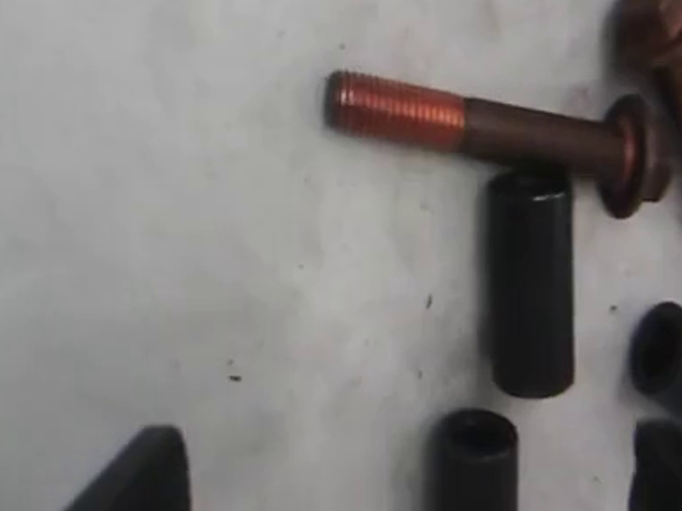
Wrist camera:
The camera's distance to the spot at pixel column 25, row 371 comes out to 0.145 metres.
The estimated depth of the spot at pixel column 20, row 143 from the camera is 0.136 metres.
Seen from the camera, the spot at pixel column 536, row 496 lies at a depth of 0.179 metres.
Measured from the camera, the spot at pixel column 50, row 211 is 0.140 metres away.
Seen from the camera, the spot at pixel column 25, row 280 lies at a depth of 0.141 metres.
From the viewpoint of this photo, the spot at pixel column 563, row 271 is 0.154 metres away.
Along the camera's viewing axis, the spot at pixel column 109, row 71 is 0.138 metres out.
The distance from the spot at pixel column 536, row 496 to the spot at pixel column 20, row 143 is 0.119 metres.
